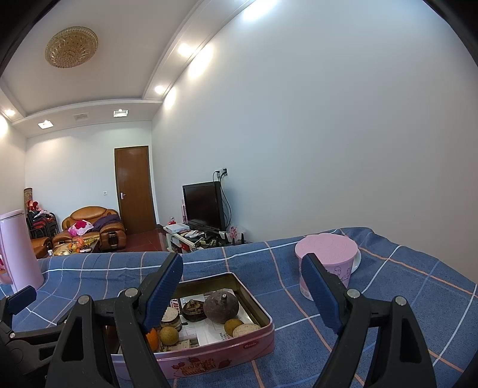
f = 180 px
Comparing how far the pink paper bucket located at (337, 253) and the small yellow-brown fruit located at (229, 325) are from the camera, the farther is the pink paper bucket.
